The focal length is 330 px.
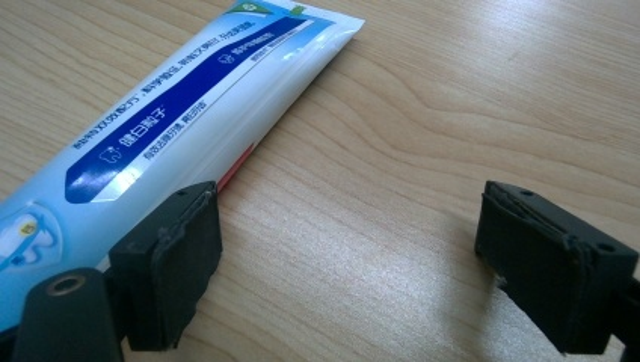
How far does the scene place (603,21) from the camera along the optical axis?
0.15 metres

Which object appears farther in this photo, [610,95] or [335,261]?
[610,95]

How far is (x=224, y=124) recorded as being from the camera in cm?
9.9

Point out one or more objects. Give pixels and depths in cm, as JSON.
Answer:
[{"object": "tube", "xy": [172, 127], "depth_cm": 9.2}]

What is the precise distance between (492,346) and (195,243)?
84 millimetres

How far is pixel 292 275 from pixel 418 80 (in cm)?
9.5

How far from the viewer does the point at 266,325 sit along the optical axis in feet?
0.31

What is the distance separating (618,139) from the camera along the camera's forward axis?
123 mm

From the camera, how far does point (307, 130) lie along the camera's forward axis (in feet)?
0.41

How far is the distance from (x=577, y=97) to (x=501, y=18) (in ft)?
0.17

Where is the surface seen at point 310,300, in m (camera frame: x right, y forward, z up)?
(-0.003, 0.097, -0.035)

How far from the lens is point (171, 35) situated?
15.3 centimetres

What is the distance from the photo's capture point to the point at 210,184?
0.298ft

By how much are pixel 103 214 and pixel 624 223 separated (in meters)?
0.15

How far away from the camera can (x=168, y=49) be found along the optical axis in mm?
149

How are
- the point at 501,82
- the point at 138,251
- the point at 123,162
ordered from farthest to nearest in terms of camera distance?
the point at 501,82 > the point at 123,162 > the point at 138,251

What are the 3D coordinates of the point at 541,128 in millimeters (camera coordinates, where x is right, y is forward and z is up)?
(85, 125, 20)
